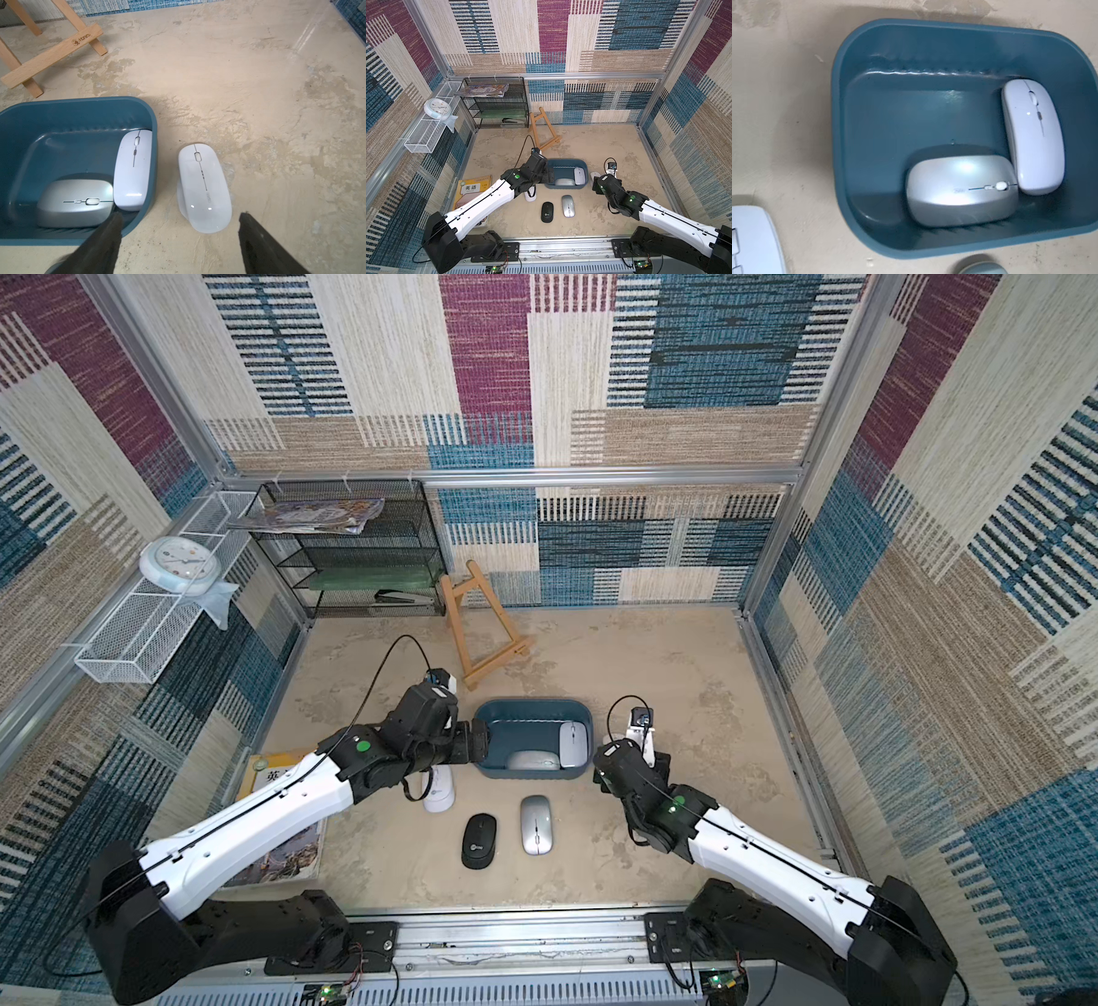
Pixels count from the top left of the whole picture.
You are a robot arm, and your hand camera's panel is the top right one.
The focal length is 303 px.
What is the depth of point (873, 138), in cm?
27.1
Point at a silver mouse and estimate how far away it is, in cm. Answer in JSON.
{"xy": [961, 190], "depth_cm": 25.8}
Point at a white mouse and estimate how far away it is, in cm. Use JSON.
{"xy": [1033, 137], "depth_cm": 28.9}
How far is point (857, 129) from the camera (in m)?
0.267
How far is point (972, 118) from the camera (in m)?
0.303
